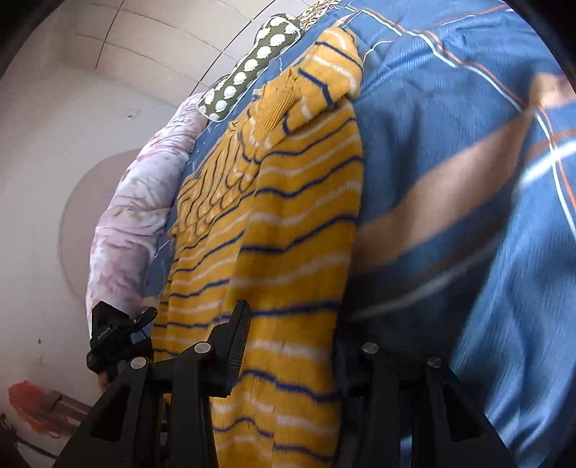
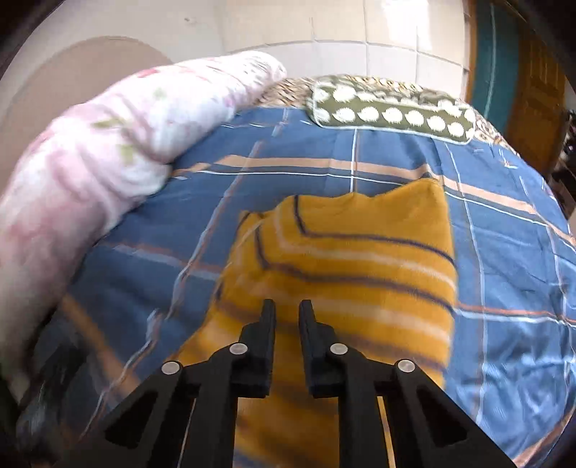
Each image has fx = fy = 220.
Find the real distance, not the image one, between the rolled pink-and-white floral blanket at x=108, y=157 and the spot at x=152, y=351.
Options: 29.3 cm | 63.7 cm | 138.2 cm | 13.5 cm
29.3 cm
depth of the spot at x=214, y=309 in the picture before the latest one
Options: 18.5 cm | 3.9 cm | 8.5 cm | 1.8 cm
18.5 cm
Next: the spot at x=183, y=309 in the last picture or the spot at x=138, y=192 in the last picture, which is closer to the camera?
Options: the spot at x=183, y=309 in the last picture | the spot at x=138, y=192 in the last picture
the spot at x=183, y=309 in the last picture
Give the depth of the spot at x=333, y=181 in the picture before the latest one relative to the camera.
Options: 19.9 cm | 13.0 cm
13.0 cm
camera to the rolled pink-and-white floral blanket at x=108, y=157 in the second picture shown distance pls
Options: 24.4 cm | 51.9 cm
24.4 cm
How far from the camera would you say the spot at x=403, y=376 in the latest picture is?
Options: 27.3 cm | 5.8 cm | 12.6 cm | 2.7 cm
5.8 cm
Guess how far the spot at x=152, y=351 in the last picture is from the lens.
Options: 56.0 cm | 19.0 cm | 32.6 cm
19.0 cm
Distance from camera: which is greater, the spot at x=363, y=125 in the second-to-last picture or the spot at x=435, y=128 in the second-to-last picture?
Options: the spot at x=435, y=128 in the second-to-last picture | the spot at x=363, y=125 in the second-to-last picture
the spot at x=363, y=125 in the second-to-last picture
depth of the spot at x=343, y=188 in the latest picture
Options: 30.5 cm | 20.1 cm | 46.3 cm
30.5 cm
